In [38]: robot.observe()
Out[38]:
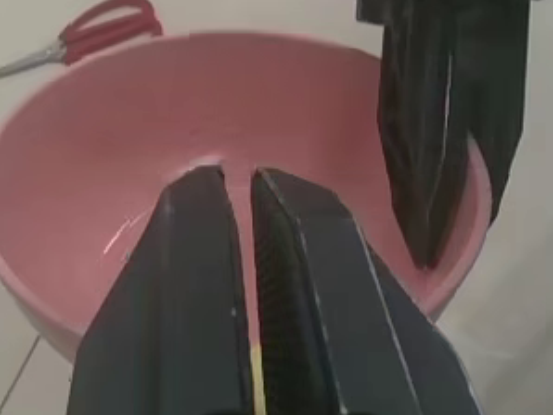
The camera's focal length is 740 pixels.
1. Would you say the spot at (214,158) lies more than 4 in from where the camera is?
Yes
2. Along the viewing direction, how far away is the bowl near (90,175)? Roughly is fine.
9 in
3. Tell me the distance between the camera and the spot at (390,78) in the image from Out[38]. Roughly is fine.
8 in
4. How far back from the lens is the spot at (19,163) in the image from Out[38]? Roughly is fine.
8 in
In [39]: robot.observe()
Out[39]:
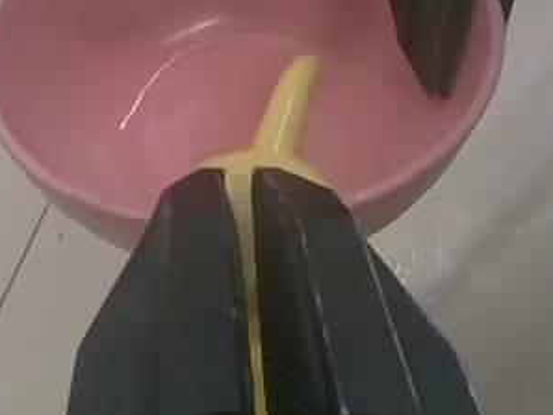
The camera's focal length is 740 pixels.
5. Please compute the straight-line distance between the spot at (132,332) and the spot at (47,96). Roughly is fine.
5 in
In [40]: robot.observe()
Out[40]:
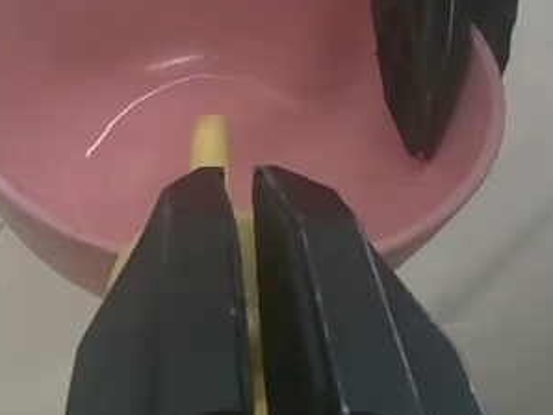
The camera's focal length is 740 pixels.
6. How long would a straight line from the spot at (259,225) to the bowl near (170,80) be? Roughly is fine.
5 in
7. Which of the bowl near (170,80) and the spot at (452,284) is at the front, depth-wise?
The bowl near (170,80)
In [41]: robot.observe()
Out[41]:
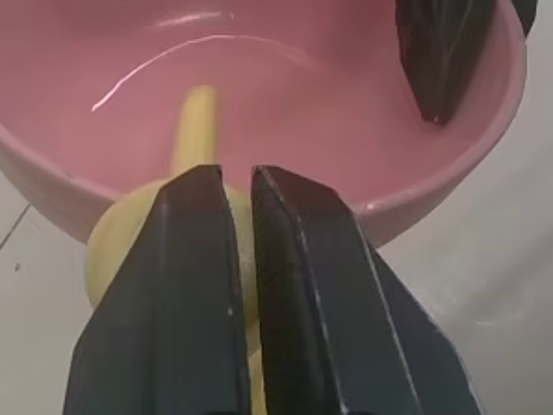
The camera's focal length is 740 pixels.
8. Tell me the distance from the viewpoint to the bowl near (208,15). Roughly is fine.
8 in
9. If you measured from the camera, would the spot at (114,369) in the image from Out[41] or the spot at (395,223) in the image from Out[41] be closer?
The spot at (114,369) in the image from Out[41]
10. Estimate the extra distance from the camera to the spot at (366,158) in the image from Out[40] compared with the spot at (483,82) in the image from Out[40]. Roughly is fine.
1 in
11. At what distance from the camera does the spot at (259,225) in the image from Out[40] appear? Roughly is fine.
4 in
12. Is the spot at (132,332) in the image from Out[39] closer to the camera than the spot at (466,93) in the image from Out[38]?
Yes
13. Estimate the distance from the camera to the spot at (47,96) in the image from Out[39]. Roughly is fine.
7 in
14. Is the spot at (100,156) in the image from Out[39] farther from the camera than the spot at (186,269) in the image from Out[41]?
Yes
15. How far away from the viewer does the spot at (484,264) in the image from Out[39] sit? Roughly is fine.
12 in
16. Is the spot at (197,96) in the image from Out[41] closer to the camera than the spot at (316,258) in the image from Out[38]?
No
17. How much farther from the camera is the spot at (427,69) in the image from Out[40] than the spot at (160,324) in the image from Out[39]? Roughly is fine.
4 in
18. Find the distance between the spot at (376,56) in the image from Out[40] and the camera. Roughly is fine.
8 in
